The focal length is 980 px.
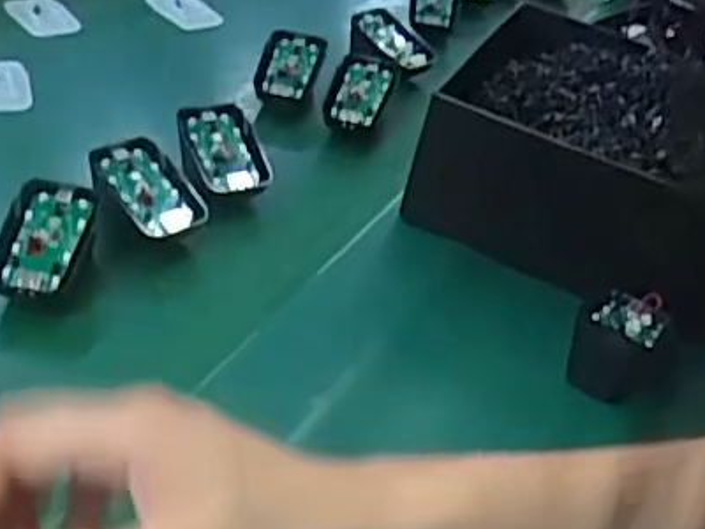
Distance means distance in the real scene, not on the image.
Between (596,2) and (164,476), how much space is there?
858mm

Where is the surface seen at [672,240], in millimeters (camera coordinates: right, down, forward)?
(194, -15, 607)

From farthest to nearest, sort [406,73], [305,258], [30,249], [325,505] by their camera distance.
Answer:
[406,73]
[305,258]
[30,249]
[325,505]

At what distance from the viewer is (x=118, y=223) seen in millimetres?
512

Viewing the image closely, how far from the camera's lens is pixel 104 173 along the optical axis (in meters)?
0.535

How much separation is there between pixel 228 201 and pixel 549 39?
9.76 inches

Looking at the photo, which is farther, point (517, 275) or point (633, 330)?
point (517, 275)

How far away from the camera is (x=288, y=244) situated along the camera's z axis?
0.569m

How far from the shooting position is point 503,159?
567 mm

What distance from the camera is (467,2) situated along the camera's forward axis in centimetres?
89.0

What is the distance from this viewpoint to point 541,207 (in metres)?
0.587

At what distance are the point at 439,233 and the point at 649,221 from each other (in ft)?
0.417

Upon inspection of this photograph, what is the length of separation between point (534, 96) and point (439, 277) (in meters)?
0.121

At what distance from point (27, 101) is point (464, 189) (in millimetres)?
302

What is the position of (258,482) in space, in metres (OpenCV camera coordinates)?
(-0.026, 0.060, 0.273)

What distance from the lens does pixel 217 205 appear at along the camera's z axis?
56.0cm

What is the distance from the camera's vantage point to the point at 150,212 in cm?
52.9

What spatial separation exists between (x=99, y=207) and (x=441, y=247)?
20.5cm

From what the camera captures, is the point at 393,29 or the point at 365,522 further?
the point at 393,29

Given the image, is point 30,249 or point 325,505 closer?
point 325,505

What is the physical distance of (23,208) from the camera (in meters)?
0.493

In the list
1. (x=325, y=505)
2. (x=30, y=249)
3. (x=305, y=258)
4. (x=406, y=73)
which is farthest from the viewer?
(x=406, y=73)

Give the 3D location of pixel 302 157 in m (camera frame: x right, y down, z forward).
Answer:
(-0.033, -0.069, 0.633)
